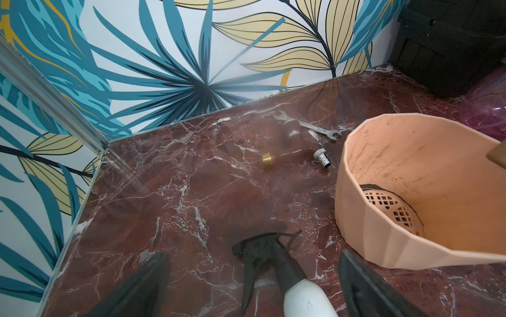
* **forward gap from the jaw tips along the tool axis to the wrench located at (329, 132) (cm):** 27.2
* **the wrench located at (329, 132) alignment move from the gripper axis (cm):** right: 15.3 and down: 3.0
